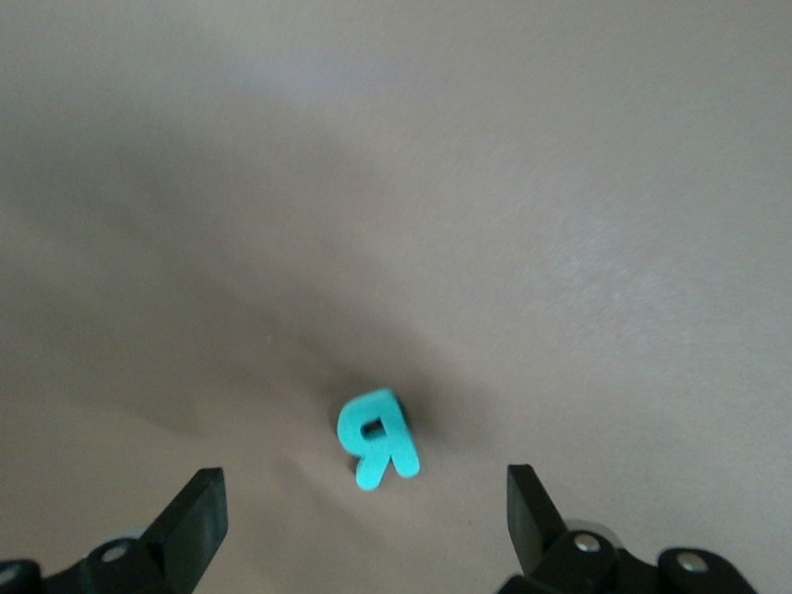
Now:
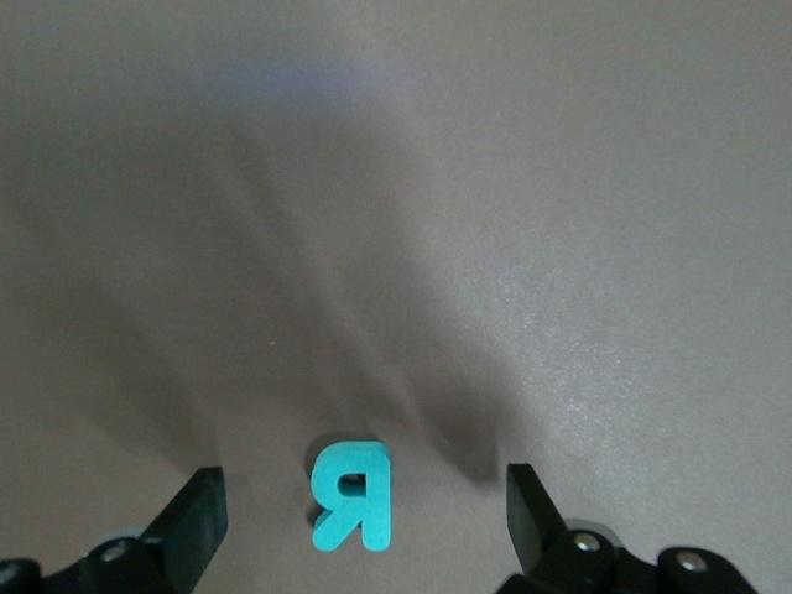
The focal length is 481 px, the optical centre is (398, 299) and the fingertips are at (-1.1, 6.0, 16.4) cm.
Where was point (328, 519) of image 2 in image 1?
[364, 463]
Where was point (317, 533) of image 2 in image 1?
[359, 477]
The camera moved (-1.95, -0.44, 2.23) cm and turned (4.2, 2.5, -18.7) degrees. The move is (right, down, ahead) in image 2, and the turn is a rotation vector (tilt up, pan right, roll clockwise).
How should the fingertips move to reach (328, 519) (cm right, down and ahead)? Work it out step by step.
Same point in image 1: (364, 463)
Lens distortion: small
With the camera's turn undone = (364, 463) rotated by (-4.2, -2.5, 18.7) degrees = (284, 480)
Shift in x = 284 - 328 = -44 px
Pixels from centre = 284 - 398 = -114 px
Depth = (focal length * move right - pixels from centre * move ahead) / shift = (481 * (-1.95) - (-114) * 2.23) / (-44) = (-937.95 - (-254.22)) / (-44) = -683.73 / (-44) = 15.5 cm
Right of the camera = (x - centre x) * depth / focal length = (328 - 398) * 15.5 / 481 = -2.3 cm
Down from the camera = (y - centre y) * depth / focal length = (519 - 299) * 15.5 / 481 = 7.1 cm
From the fingertips = (right, down, depth) - fingertips = (-2.3, 7.1, 15.5) - (-1.1, 6.0, 16.4) = (-1.2, 1.1, -0.9) cm
Would closing now pinch that exact spot? maybe
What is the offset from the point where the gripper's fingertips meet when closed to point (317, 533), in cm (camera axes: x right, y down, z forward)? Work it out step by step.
Same point in image 1: (359, 477)
Lens distortion: small
With the camera's turn undone = (359, 477) rotated by (-4.2, -2.5, 18.7) degrees = (274, 493)
Shift in x = 274 - 317 = -43 px
Pixels from centre = 274 - 398 = -124 px
Depth = (focal length * move right - pixels from centre * move ahead) / shift = (481 * (-1.95) - (-124) * 2.23) / (-43) = (-937.95 - (-276.52)) / (-43) = -661.43 / (-43) = 15.4 cm
Right of the camera = (x - centre x) * depth / focal length = (317 - 398) * 15.4 / 481 = -2.6 cm
Down from the camera = (y - centre y) * depth / focal length = (533 - 299) * 15.4 / 481 = 7.5 cm
From the fingertips = (right, down, depth) - fingertips = (-2.6, 7.5, 15.4) - (-1.1, 6.0, 16.4) = (-1.5, 1.5, -1.0) cm
Would closing now pinch that exact spot? maybe
